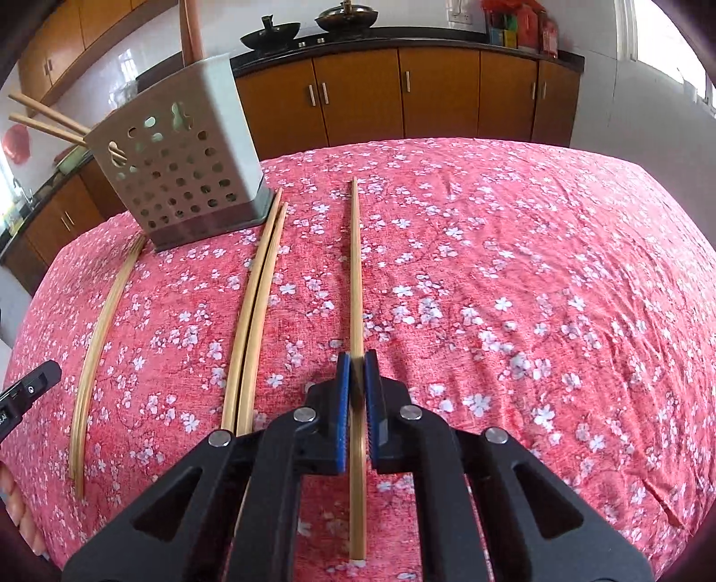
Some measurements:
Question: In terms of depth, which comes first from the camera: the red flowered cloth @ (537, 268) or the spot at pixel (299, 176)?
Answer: The red flowered cloth @ (537, 268).

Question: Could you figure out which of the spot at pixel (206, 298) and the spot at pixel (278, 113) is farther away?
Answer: The spot at pixel (278, 113).

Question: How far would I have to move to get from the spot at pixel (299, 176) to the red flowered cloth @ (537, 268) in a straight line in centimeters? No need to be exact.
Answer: 22 centimetres.

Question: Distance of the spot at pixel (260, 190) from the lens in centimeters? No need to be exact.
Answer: 21 centimetres.

